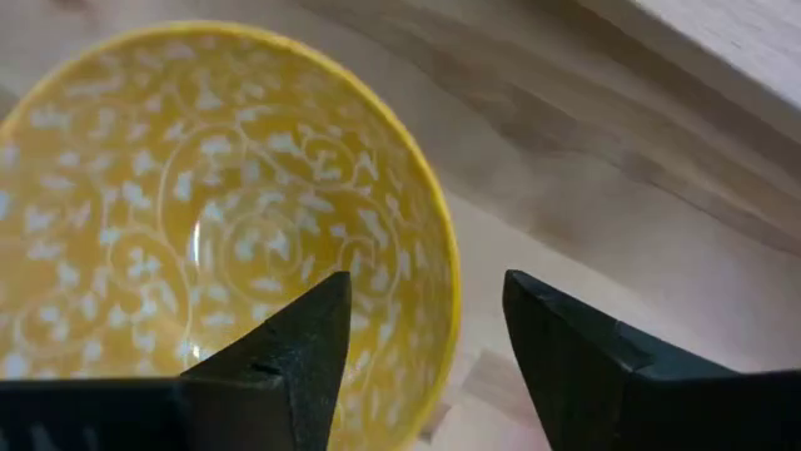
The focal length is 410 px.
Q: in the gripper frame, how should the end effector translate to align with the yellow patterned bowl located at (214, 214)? 7.8 centimeters to the left; 0.8 centimeters up.
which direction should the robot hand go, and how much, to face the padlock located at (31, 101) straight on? Not visible.
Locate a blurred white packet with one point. Not in this picture.
